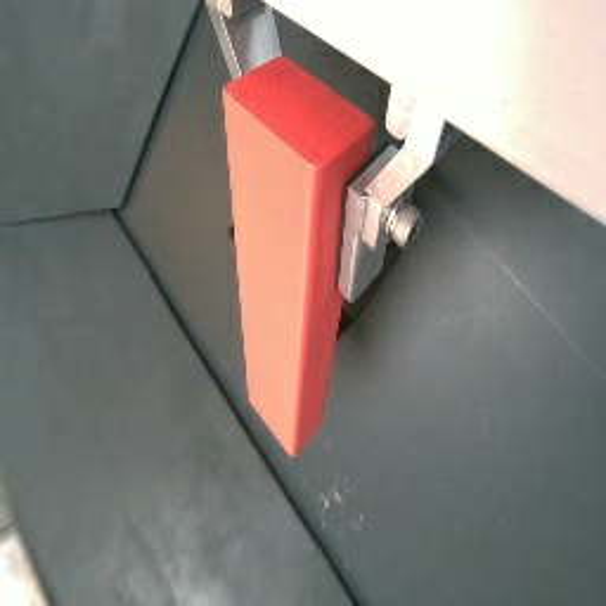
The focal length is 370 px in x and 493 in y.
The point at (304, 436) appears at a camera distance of 0.20 m.
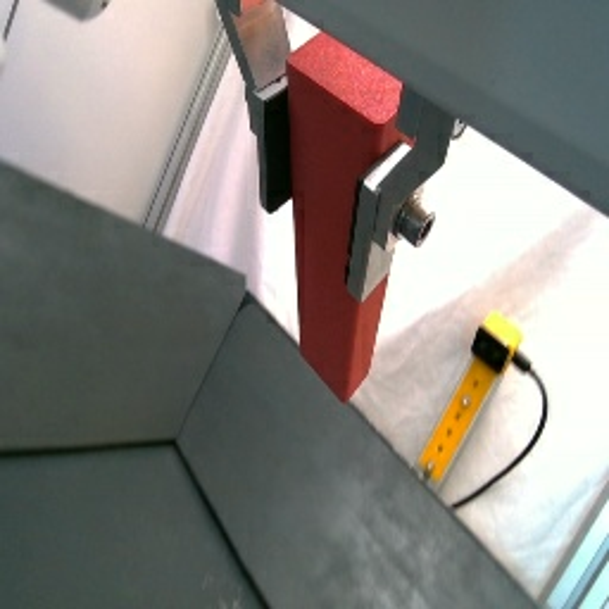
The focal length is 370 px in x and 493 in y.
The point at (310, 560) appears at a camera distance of 0.40 m.
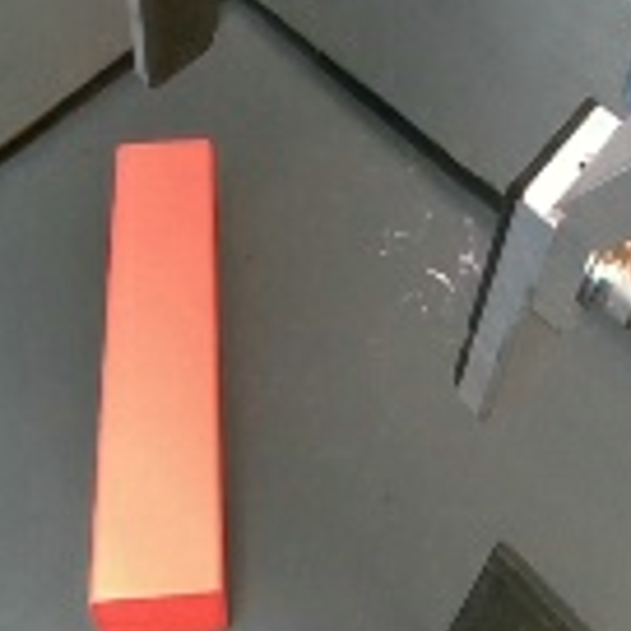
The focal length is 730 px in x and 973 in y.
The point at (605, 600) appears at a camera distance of 0.24 m.
